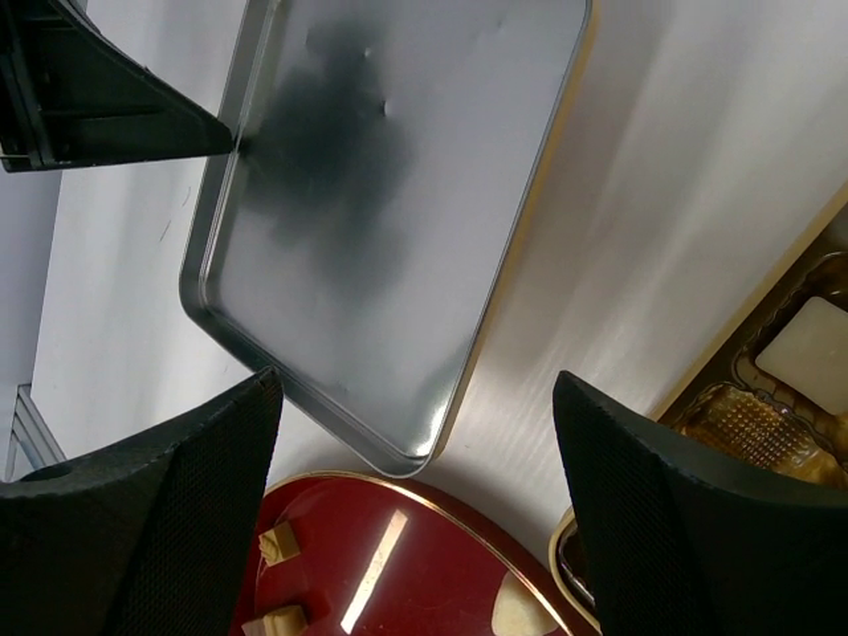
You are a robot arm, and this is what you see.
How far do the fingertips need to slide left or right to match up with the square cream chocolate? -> Right: 116 mm
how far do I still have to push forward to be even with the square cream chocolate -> About 7 mm
